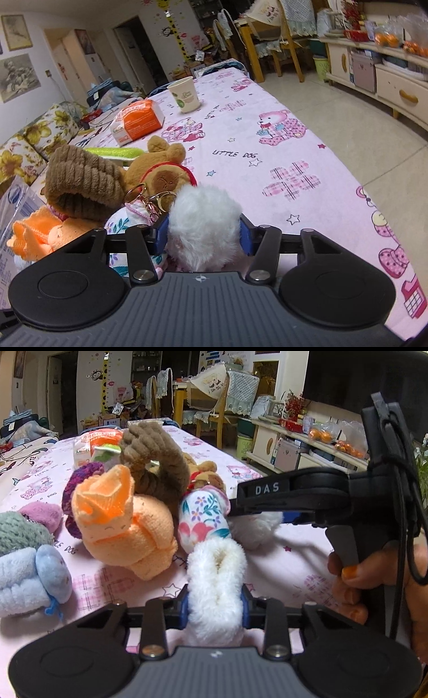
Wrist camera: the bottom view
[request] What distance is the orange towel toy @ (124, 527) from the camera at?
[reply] 12.3 cm
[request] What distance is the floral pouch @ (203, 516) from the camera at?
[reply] 17.1 cm
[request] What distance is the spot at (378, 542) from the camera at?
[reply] 11.8 cm
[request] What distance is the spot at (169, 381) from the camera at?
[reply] 170.7 cm
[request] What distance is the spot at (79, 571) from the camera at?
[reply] 17.2 cm
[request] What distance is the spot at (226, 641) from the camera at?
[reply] 10.1 cm
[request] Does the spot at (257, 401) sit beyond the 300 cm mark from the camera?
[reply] no
